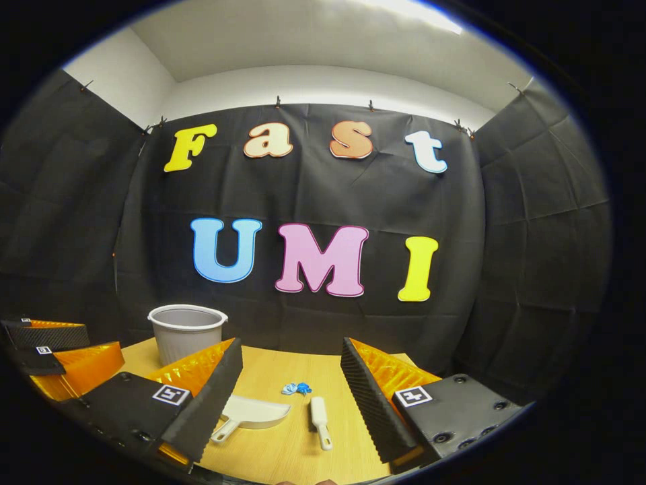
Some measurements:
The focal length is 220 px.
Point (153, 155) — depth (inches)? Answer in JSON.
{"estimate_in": 32.1}

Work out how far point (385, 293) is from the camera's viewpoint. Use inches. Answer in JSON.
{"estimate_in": 31.8}

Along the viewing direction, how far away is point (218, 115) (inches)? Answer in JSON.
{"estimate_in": 33.3}

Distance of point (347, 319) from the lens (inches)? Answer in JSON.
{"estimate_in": 31.4}

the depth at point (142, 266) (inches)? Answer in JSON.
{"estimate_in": 29.3}

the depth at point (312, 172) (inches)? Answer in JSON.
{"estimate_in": 32.6}

